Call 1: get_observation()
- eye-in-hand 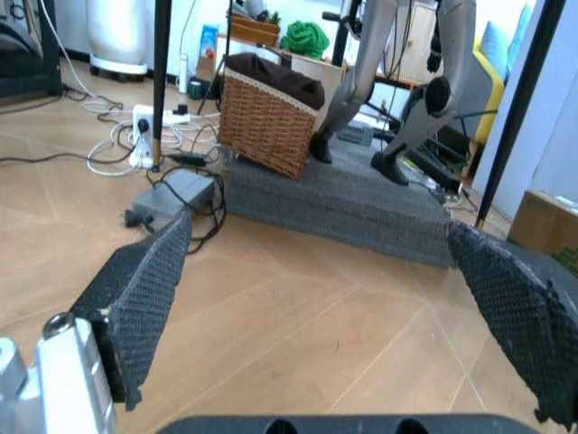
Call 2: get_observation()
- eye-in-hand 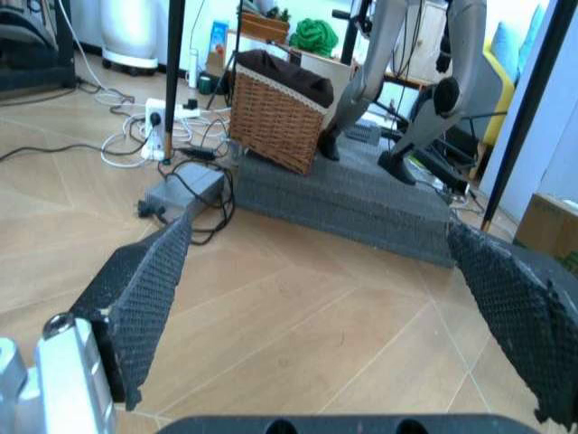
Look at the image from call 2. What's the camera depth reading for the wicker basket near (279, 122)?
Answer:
93.6 centimetres or so.
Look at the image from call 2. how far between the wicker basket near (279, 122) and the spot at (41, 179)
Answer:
Just about 71.8 centimetres.
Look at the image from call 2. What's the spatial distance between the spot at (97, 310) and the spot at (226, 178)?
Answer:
It's about 106.7 centimetres.
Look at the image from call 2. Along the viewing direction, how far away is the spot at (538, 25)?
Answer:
The spot at (538, 25) sits about 206.1 centimetres away.
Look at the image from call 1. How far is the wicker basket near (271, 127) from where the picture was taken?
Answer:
About 92.0 centimetres from the camera.
